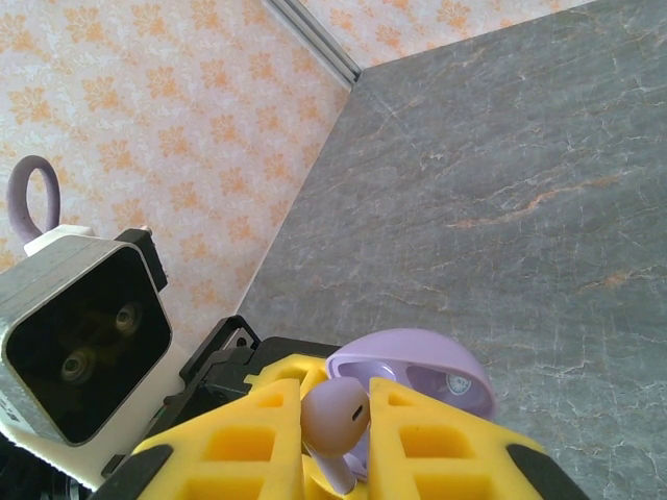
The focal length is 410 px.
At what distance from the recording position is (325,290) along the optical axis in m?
0.582

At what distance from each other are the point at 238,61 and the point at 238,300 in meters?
0.453

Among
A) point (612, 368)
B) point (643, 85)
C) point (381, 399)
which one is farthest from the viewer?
point (643, 85)

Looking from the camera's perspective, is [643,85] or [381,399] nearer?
[381,399]

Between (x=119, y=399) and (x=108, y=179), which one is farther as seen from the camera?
(x=108, y=179)

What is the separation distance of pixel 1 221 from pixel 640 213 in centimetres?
76.9

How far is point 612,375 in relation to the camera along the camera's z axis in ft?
0.994

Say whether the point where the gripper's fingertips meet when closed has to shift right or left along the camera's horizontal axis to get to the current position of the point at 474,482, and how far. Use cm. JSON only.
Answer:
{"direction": "right", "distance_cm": 1.9}

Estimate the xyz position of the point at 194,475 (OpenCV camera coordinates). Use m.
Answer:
(-0.020, 0.032, 0.057)

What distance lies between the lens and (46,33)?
22.67 inches

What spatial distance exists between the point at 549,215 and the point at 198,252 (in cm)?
59.0

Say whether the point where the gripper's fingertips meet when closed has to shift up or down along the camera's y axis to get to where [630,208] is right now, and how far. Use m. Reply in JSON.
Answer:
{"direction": "up", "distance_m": 0.068}

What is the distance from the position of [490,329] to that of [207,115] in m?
0.595

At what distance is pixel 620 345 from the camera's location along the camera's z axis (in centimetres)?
30.8

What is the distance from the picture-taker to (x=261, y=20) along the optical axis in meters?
0.752

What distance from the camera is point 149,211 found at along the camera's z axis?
2.277ft

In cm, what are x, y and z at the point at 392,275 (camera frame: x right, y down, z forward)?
(6.8, 3.6, 50.7)

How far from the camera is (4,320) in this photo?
8.7cm

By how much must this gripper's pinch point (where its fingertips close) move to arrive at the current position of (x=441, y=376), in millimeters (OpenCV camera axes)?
(26, -2, 10)

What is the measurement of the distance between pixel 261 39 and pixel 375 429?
821 mm

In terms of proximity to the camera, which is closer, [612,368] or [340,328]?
[612,368]

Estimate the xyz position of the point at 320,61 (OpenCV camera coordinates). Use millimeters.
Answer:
(-36, -382, 838)

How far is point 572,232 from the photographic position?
0.374m

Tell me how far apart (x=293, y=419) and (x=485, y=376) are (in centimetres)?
4.8

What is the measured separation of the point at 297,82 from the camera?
0.816 meters

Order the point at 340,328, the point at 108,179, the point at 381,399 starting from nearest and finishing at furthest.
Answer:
the point at 381,399
the point at 340,328
the point at 108,179

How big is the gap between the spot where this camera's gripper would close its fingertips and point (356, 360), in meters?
0.020
